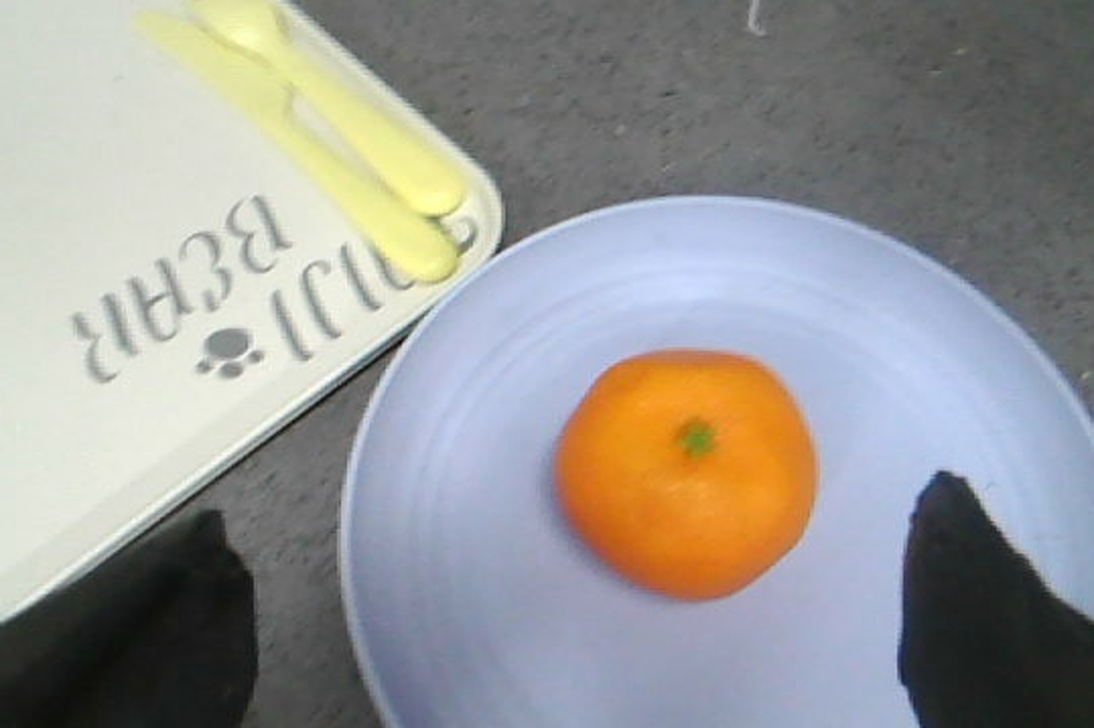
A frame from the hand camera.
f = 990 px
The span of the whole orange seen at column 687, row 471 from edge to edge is 7.2 cm.
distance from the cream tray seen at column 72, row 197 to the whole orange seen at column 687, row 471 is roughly 24.8 cm
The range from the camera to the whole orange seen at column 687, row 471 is 25.5 cm.
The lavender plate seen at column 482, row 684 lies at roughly 28.7 cm from the camera.
